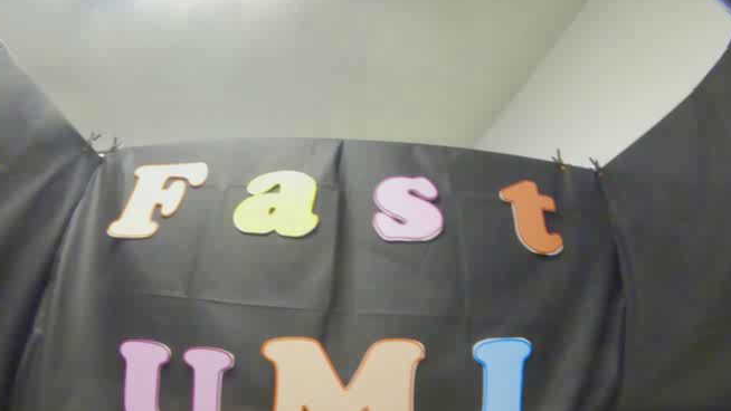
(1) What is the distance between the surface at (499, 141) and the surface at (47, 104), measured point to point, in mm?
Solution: Around 2747 mm
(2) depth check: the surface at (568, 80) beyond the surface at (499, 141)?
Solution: No
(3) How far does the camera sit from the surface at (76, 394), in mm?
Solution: Around 565 mm
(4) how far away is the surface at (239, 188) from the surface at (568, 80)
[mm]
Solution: Around 2009 mm
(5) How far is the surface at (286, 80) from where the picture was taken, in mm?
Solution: Around 2416 mm
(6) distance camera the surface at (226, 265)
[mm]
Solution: Around 860 mm
